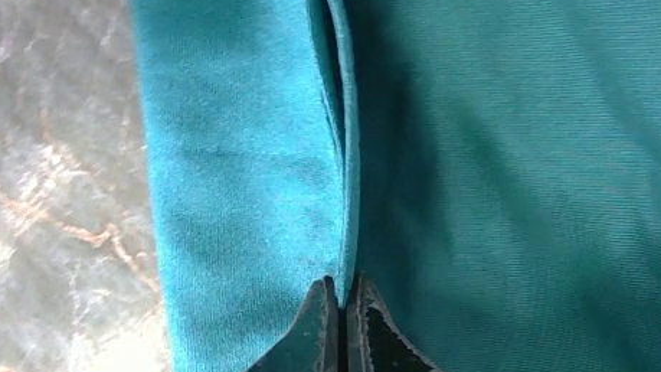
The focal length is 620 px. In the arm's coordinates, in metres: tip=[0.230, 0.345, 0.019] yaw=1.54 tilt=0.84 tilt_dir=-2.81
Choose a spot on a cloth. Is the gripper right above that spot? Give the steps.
Cloth: at (595, 173)
Spot straight below the gripper: (358, 286)
Error right in the picture ~ 0.054 m
Error up in the picture ~ 0.030 m
Picture right, in the arm's axes = (cos(yaw), sin(yaw)) = (cos(1.54), sin(1.54)) = (0.031, 1.000)
Picture up, in the arm's axes = (-sin(yaw), cos(yaw)) = (-1.000, 0.031)
Move = error right * picture right + error up * picture up = 0.054 * (0.031, 1.000) + 0.030 * (-1.000, 0.031) = (-0.028, 0.055) m
New position = tip + move = (0.230, 0.345) + (-0.028, 0.055) = (0.202, 0.400) m
Distance to move = sqrt((-0.028)**2 + 0.055**2) = 0.062 m
Lined up (within 0.02 m)? 0.062 >= 0.02, so no
